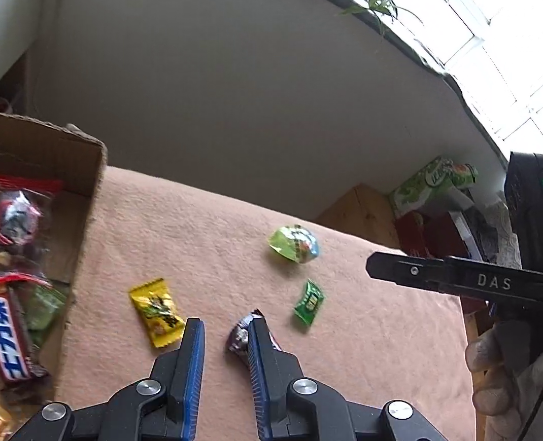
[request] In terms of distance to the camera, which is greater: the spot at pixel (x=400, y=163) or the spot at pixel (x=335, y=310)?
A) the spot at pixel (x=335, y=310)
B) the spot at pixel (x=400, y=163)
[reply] B
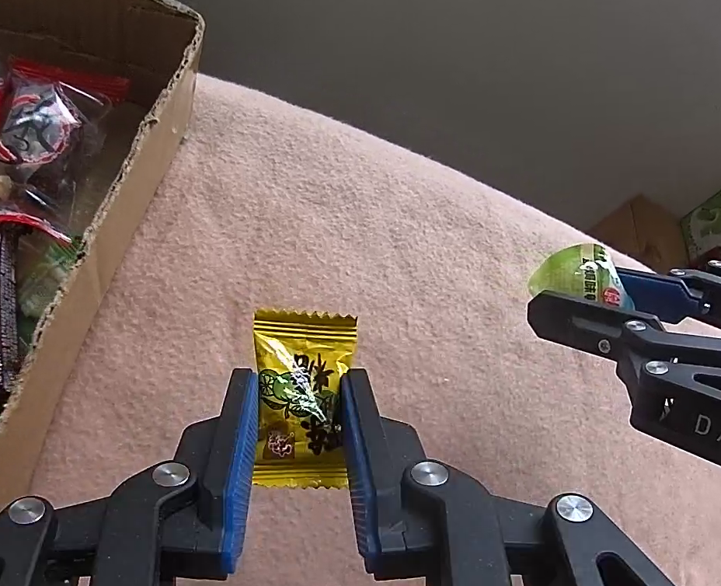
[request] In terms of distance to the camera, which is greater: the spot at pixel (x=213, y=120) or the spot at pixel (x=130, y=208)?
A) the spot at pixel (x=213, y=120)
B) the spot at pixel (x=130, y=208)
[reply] A
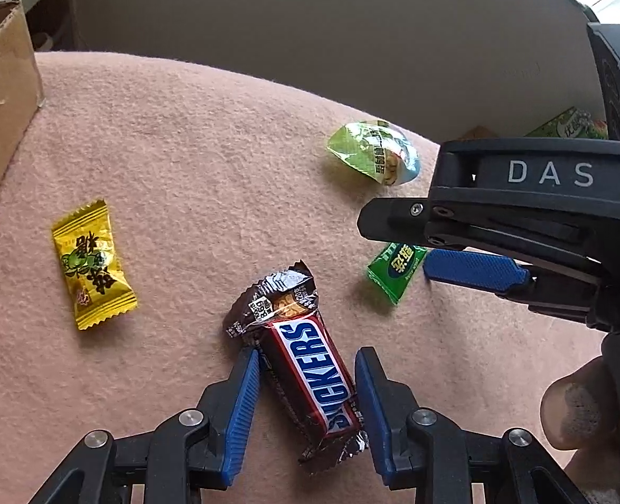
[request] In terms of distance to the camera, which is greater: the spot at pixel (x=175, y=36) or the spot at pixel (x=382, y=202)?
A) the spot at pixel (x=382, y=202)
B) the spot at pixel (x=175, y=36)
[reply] B
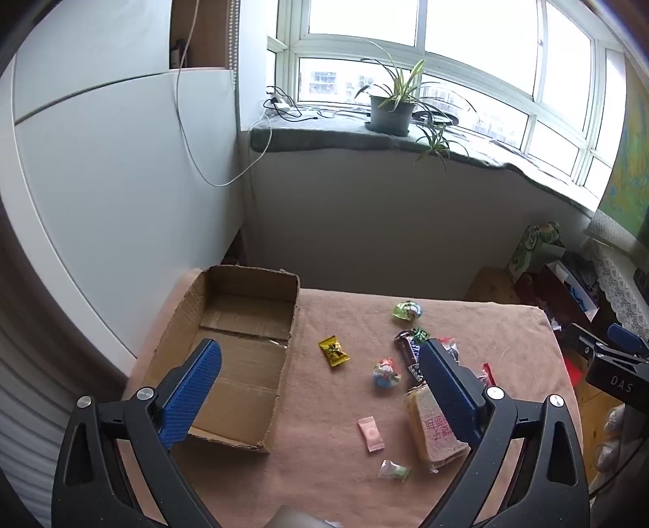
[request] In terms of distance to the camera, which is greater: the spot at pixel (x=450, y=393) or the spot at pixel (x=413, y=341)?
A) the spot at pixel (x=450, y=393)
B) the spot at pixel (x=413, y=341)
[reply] B
